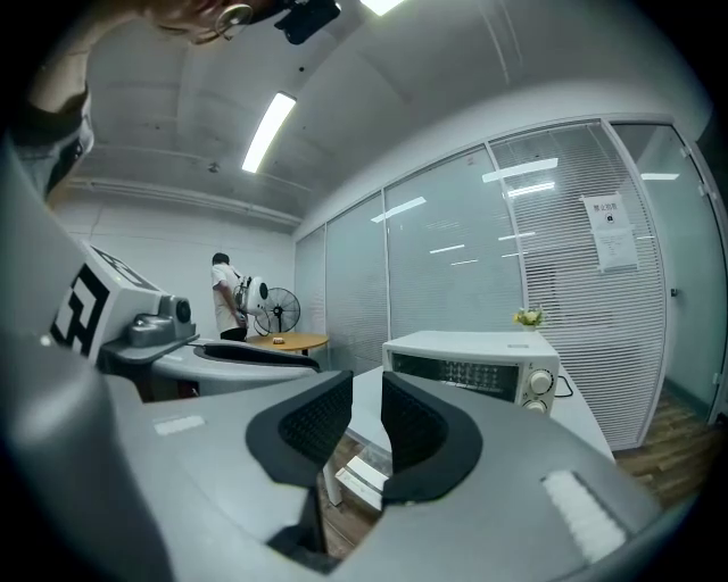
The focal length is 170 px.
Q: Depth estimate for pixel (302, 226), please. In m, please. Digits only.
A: 3.15
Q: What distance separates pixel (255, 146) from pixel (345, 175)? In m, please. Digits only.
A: 1.28
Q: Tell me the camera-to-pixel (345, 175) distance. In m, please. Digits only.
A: 2.27
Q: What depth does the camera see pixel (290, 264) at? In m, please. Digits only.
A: 3.26
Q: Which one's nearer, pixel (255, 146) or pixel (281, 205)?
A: pixel (255, 146)
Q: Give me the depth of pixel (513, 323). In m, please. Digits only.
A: 0.90
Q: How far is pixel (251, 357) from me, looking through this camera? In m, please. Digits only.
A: 0.13
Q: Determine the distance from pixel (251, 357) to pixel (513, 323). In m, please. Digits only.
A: 1.32
